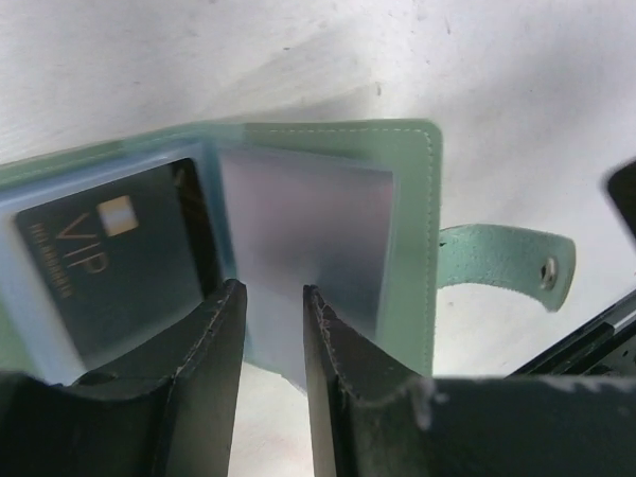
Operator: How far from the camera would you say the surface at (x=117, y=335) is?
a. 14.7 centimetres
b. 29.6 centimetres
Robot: a
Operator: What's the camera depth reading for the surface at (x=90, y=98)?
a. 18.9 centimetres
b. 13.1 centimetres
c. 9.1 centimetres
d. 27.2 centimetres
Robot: b
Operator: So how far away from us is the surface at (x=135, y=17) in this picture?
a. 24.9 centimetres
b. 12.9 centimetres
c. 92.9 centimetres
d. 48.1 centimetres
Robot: b
